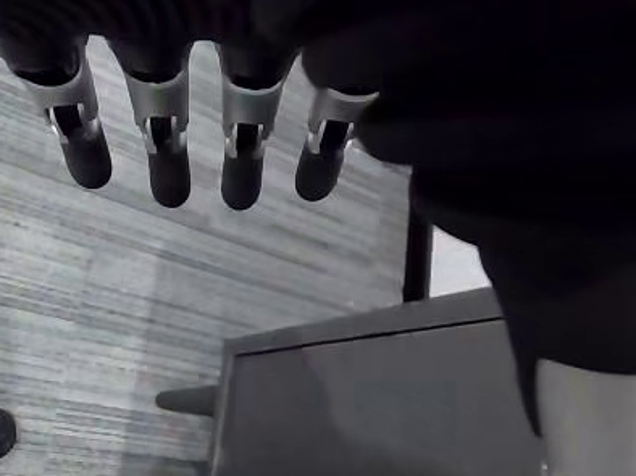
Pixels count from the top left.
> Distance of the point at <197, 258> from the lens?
26.3 in
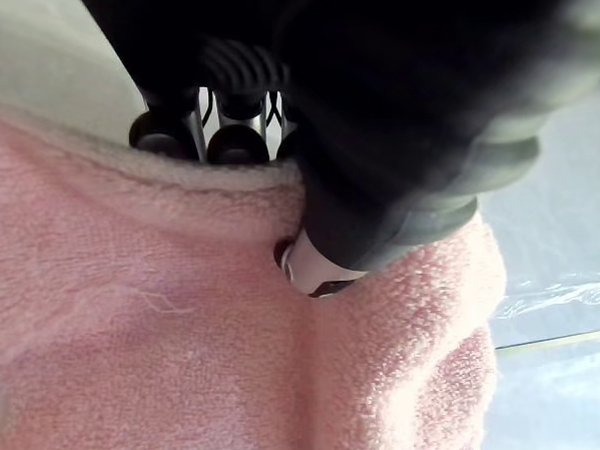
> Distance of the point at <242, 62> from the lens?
3.0 in
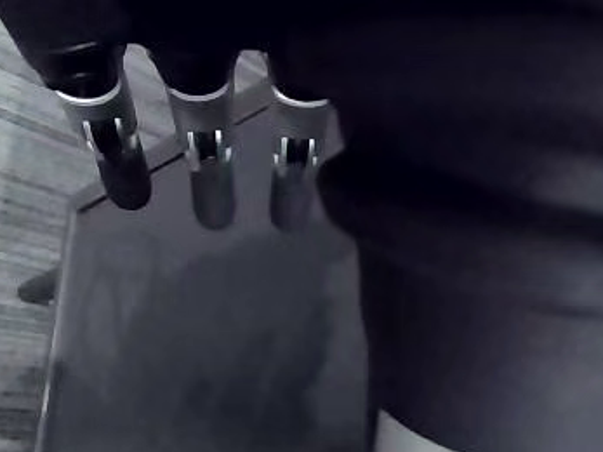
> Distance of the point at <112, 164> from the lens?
6.2 in
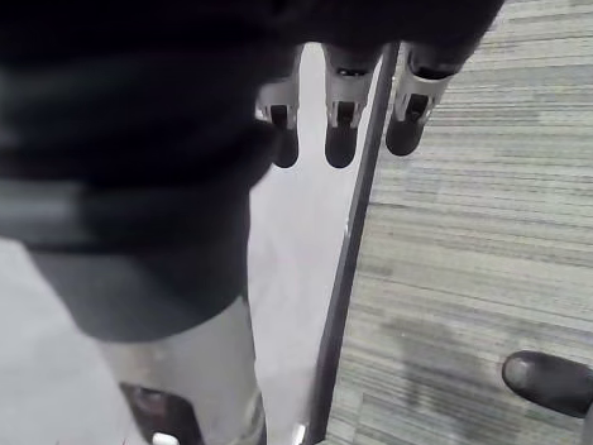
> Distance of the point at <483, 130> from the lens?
25.6 in
